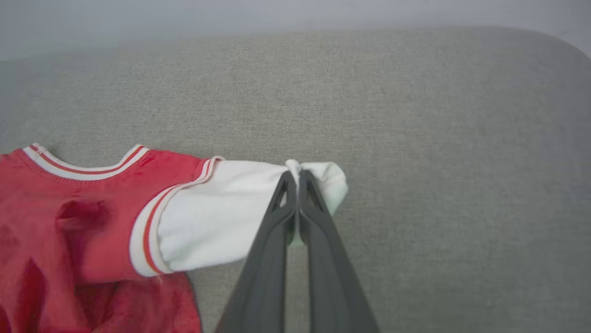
Need depth of the surface at <92, 75> from the camera. In mm, please. Format: JSON
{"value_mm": 279}

Need depth of the surface at <71, 74> from the camera. In mm, please. Format: JSON
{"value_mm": 288}

Need depth of the surface at <105, 206> from the camera. In mm, please. Format: JSON
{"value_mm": 156}

